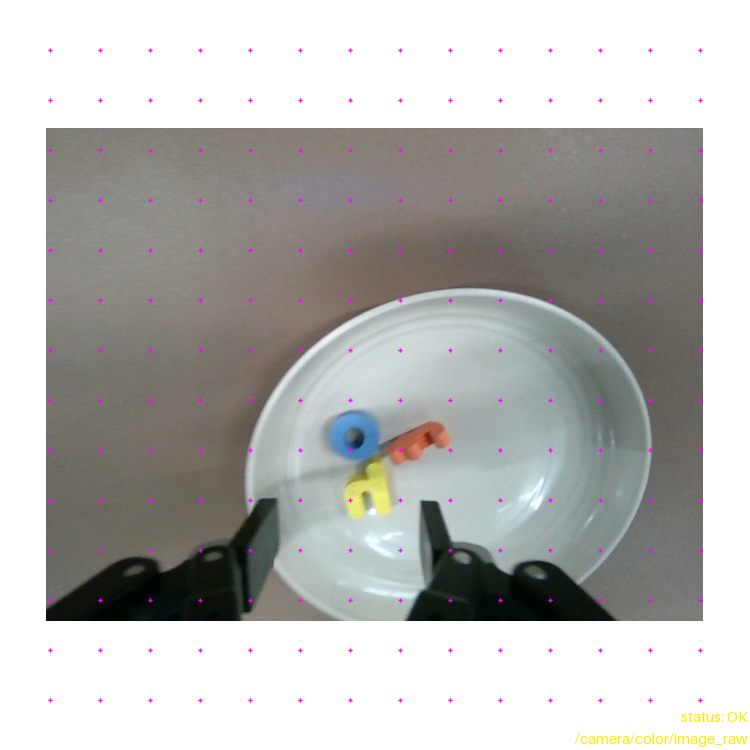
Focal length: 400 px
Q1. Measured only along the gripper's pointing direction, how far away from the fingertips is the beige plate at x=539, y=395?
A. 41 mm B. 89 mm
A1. A

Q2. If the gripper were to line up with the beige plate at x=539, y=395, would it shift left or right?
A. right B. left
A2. A

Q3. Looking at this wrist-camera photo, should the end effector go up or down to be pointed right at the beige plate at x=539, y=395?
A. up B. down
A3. A

